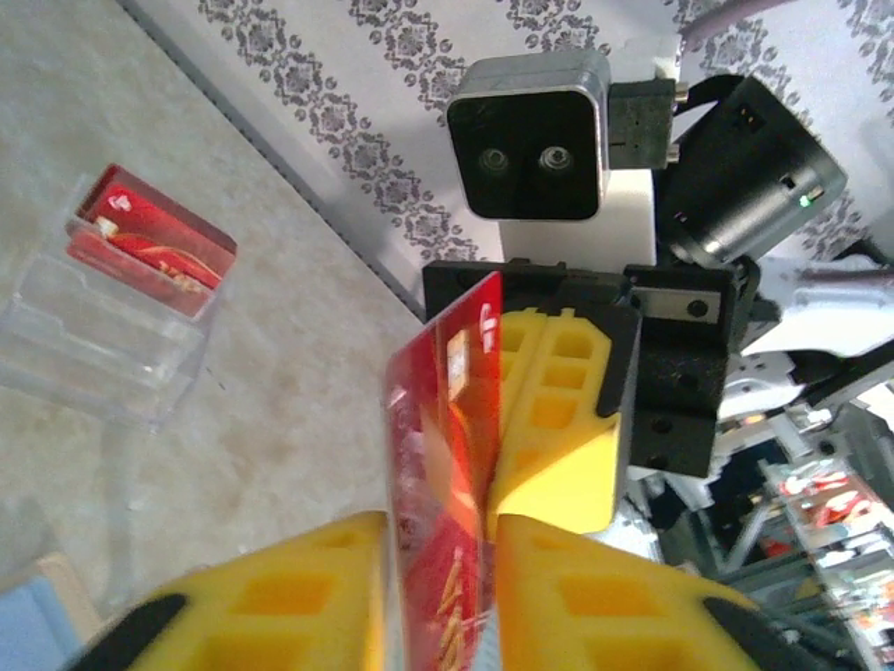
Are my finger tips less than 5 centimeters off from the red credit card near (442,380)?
yes
